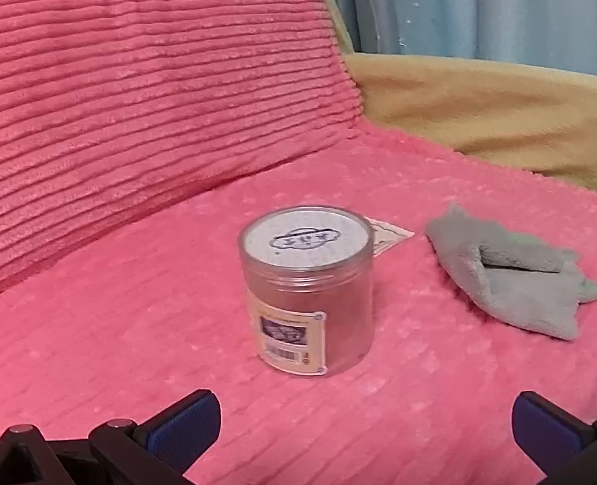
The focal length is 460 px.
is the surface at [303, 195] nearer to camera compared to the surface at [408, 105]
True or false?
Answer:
True
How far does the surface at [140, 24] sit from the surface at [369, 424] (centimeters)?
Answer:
Roughly 53.8 cm in a straight line.
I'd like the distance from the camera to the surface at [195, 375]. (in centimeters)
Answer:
Looks like 30.3 cm.
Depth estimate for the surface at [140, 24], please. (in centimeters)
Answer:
It's roughly 51.9 cm from the lens.
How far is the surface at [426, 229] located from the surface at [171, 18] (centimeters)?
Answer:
Roughly 44.2 cm in a straight line.
